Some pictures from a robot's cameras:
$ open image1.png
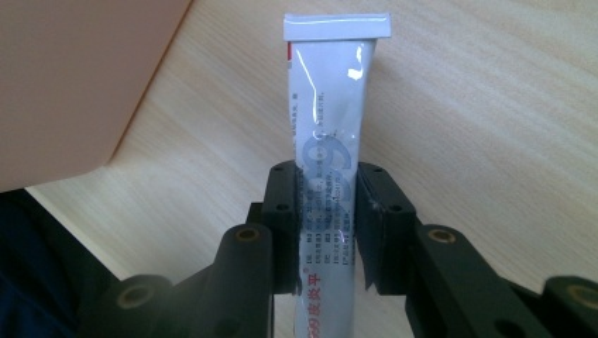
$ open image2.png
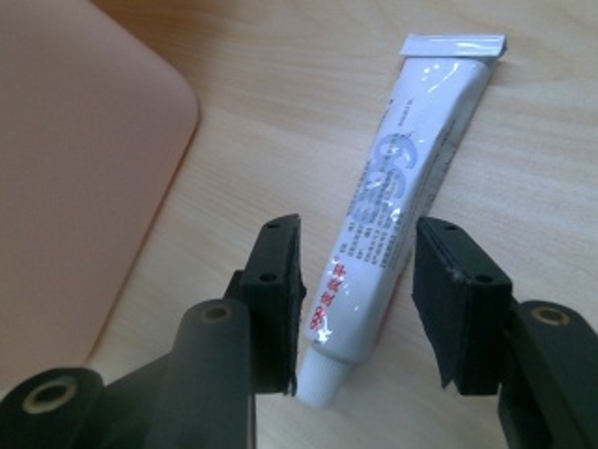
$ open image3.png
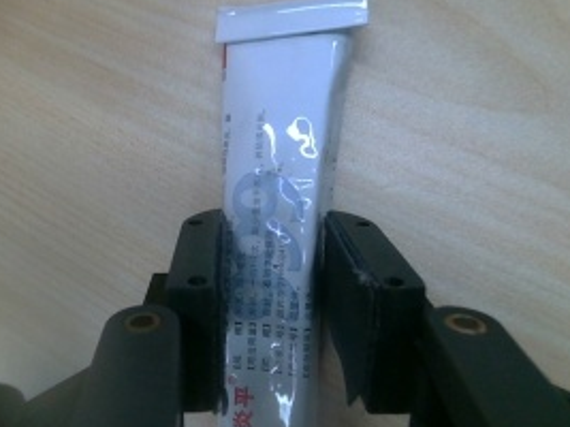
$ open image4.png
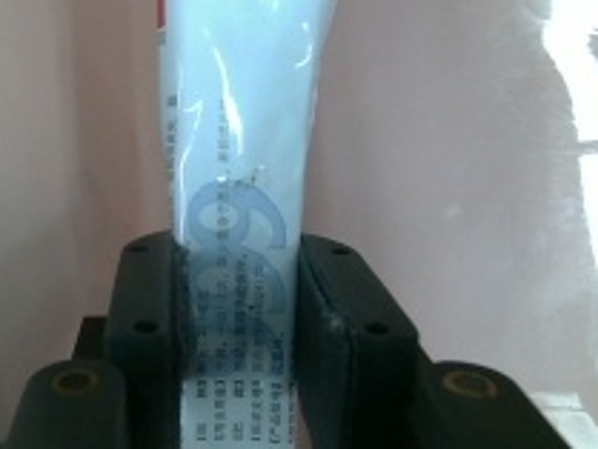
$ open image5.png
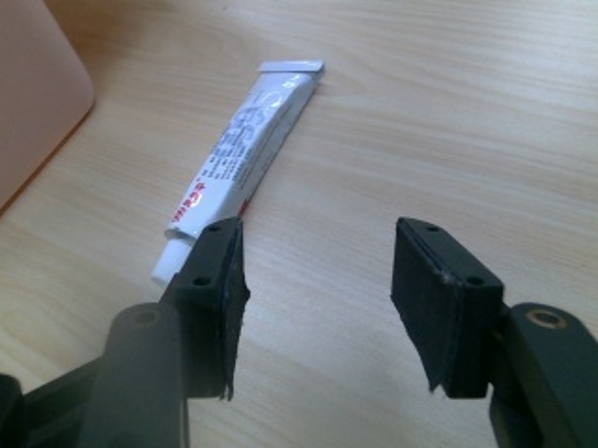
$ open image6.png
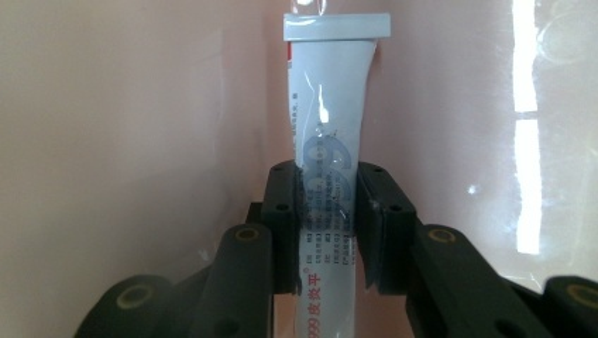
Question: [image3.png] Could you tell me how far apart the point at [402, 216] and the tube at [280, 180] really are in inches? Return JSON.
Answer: {"estimate_in": 1.4}

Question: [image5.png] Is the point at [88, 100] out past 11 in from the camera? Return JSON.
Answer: {"estimate": false}

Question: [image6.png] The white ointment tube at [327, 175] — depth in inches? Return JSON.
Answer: {"estimate_in": 3.7}

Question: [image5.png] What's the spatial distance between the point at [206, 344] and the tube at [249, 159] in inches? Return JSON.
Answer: {"estimate_in": 4.4}

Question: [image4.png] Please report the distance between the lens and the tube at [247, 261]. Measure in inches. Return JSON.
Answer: {"estimate_in": 3.8}

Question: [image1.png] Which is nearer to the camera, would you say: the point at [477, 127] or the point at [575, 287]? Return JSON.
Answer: {"estimate": "point at [575, 287]"}

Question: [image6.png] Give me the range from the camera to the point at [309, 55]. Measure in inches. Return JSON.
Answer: {"estimate_in": 3.5}

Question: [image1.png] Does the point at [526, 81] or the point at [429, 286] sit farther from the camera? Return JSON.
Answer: {"estimate": "point at [526, 81]"}

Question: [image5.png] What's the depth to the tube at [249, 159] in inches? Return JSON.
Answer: {"estimate_in": 6.8}

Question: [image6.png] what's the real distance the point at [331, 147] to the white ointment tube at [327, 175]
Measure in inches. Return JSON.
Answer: {"estimate_in": 0.3}

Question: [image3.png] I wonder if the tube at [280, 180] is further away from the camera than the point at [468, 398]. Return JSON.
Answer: {"estimate": true}

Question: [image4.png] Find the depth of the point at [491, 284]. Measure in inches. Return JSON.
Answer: {"estimate_in": 6.9}

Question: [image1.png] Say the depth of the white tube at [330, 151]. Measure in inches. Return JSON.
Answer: {"estimate_in": 3.6}

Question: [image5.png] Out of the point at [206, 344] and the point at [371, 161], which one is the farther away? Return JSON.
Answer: {"estimate": "point at [371, 161]"}

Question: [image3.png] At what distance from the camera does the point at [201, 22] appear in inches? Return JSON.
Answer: {"estimate_in": 4.5}

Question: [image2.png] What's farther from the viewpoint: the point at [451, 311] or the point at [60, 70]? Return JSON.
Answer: {"estimate": "point at [60, 70]"}

